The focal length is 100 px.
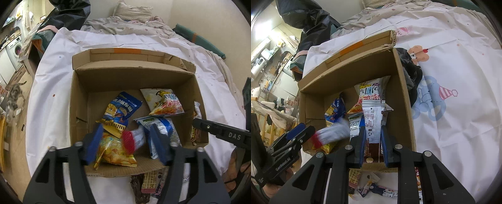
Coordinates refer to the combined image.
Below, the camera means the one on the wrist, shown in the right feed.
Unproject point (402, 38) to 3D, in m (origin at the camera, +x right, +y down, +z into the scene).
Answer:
(0.127, -0.278, 0.325)

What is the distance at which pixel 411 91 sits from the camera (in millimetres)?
203

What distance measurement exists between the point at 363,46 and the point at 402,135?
297mm

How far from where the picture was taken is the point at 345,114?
0.857 ft

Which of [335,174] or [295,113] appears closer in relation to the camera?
[335,174]

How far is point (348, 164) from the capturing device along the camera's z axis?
6.3cm

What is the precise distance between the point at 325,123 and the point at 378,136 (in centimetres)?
26.5

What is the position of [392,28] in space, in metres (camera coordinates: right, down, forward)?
(0.113, -0.426, 0.409)

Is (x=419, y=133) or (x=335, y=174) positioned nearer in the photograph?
(x=335, y=174)

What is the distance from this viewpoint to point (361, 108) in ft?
0.61

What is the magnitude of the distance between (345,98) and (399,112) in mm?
159

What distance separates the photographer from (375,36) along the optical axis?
10.23 inches

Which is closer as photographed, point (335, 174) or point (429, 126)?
point (335, 174)

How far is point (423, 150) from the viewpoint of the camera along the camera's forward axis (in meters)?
0.17

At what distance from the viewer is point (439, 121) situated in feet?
0.57

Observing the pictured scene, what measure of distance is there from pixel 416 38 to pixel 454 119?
1.106 feet

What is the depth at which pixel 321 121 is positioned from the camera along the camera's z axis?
0.29 meters

